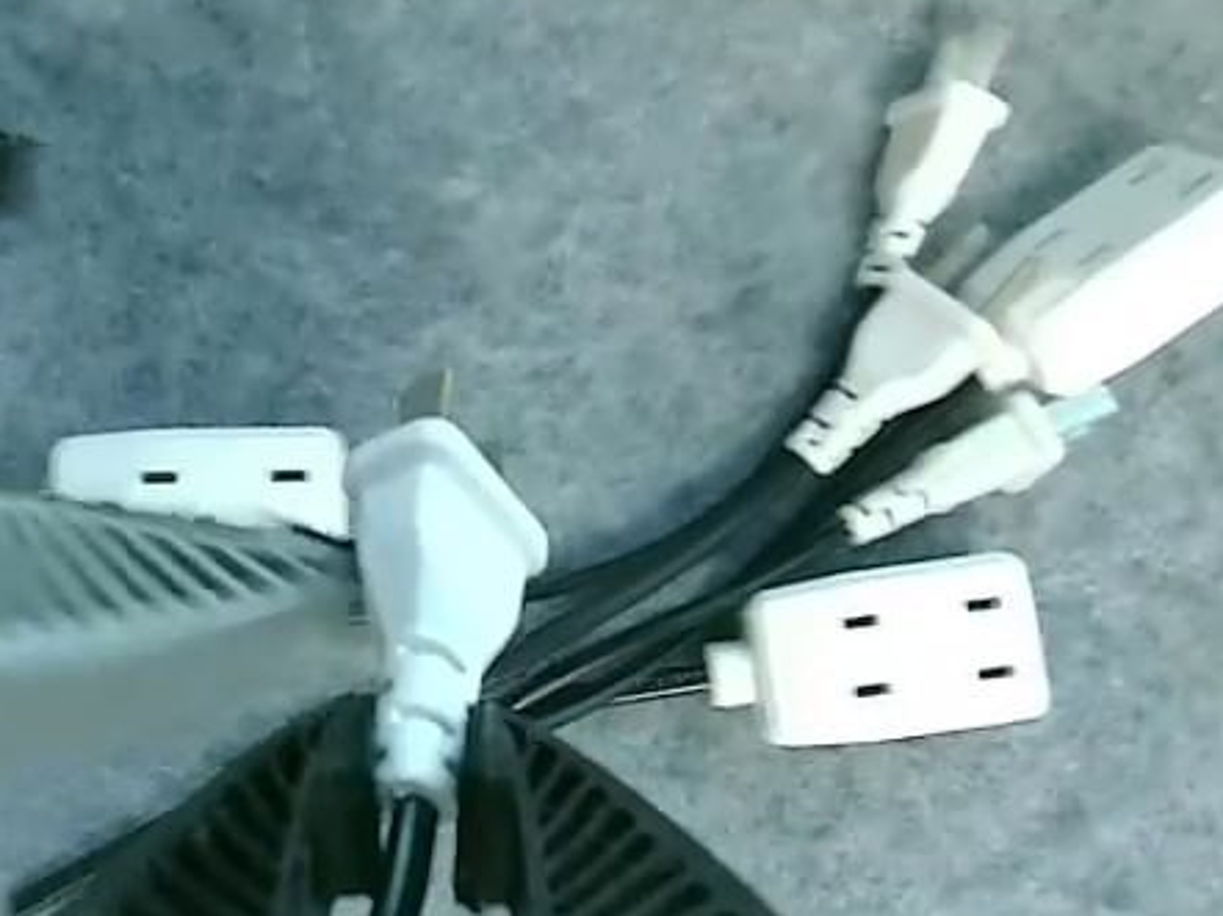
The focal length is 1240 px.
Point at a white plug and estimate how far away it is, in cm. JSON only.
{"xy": [435, 552], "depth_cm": 13.6}
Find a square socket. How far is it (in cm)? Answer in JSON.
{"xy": [897, 648], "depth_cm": 21.9}
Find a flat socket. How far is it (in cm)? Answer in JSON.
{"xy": [200, 474], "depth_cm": 21.9}
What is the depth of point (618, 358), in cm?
24.5
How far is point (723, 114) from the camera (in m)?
0.253
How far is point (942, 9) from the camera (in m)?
0.259
